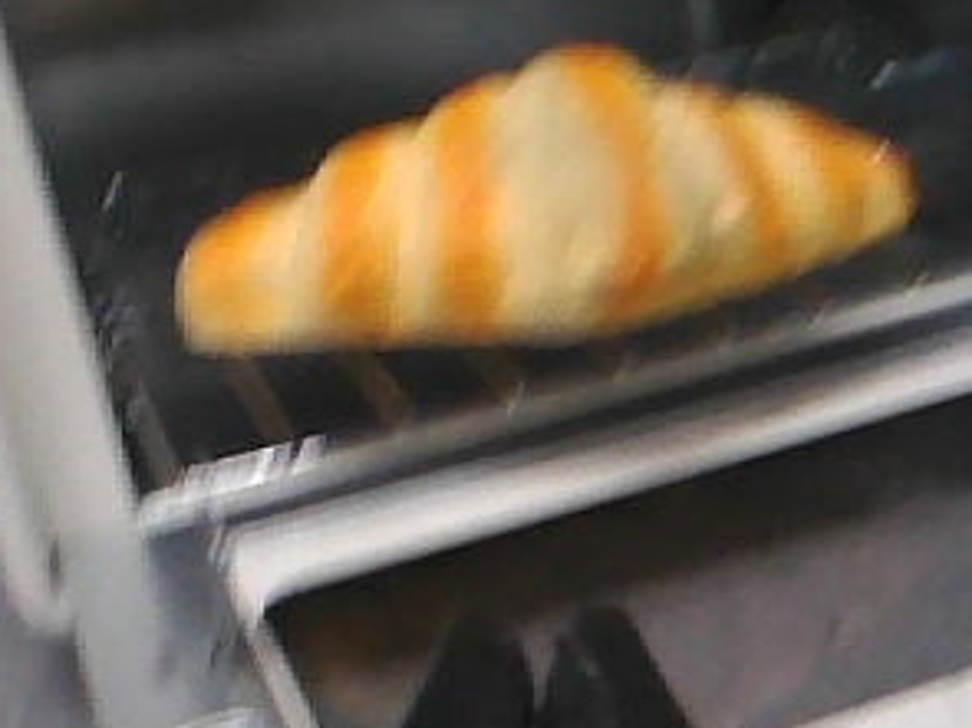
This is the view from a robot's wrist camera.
**will need to grip the bread, how wide is it
[inches] A rough figure will do.**
2 inches.

**I need the length of the bread.
A: 6 inches
B: 9 inches
C: 14 inches
D: 4 inches**
A: 6 inches

**Camera distance of the bread?
A: 12 inches
B: 8 inches
C: 18 inches**
A: 12 inches

